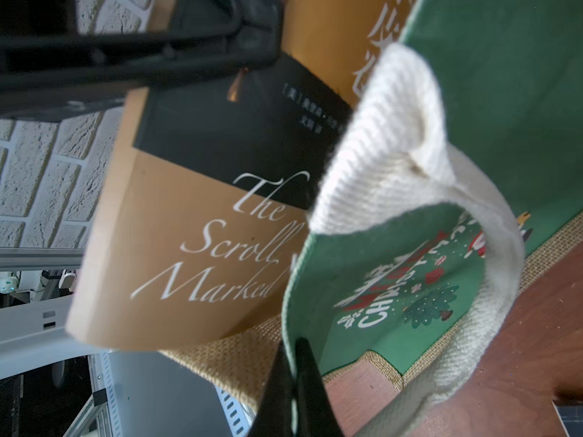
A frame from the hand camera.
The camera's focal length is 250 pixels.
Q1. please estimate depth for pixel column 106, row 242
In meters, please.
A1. Its depth is about 0.101 meters.

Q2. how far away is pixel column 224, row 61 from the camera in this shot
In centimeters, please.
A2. 9.1 centimeters, roughly.

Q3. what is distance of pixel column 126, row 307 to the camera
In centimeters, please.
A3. About 11.6 centimeters from the camera.

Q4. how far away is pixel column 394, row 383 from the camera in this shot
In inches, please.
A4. About 9.9 inches from the camera.

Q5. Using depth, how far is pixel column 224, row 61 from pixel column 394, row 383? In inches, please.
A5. Around 11.7 inches.

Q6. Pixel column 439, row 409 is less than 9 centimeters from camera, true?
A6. no

